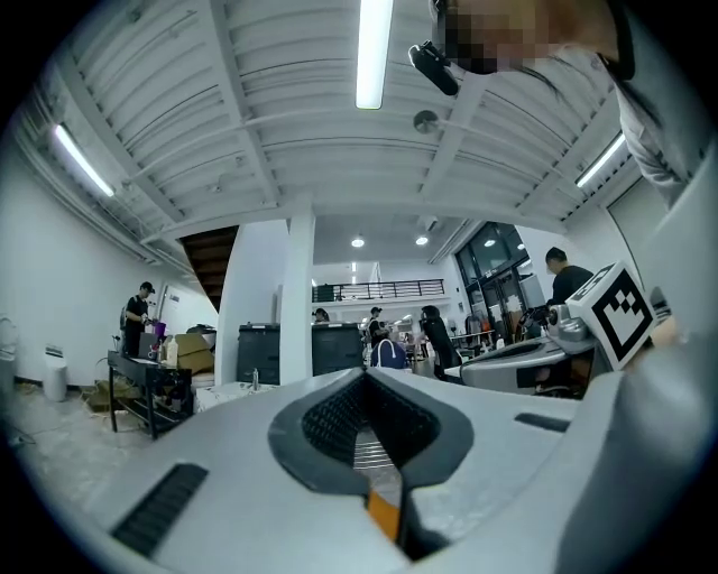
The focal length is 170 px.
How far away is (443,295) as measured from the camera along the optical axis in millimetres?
6825

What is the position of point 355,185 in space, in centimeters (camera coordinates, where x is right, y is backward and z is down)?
(-4.3, -192.0, -122.3)

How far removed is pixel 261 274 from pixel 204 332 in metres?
1.352

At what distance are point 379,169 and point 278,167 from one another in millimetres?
1142

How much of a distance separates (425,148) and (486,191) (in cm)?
119.8

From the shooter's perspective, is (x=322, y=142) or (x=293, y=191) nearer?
(x=322, y=142)

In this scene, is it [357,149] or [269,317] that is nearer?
[357,149]

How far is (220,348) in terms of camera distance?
4.516 ft

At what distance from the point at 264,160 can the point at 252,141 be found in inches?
10.90

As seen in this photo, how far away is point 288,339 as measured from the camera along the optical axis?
1.260m

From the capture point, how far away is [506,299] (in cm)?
447.9

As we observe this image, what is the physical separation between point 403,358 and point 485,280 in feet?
17.574

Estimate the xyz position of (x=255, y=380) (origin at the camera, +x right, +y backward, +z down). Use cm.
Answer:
(-78.6, -106.4, 74.0)

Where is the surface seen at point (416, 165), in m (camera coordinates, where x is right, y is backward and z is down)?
(0.670, -1.652, -1.369)

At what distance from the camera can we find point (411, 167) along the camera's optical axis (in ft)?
5.523

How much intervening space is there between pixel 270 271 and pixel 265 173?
5.581ft

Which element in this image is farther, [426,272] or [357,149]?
[426,272]

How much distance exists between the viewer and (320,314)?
3.277 m

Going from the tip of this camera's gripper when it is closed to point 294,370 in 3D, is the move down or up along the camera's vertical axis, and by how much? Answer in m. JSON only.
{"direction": "down", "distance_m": 0.619}

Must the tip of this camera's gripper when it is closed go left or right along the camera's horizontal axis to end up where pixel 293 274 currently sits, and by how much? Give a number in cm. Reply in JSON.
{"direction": "left", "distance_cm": 59.5}

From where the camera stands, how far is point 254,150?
115.1 cm

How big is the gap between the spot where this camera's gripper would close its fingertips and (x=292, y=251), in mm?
1616

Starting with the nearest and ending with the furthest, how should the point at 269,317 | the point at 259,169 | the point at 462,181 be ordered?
the point at 259,169, the point at 462,181, the point at 269,317

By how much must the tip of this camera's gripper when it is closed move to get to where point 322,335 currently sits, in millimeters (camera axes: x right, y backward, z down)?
(-363, -1494, 460)

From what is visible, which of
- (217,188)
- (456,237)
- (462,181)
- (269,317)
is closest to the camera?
(217,188)

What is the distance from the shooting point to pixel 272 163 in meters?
1.485

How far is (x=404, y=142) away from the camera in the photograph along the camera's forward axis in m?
1.397
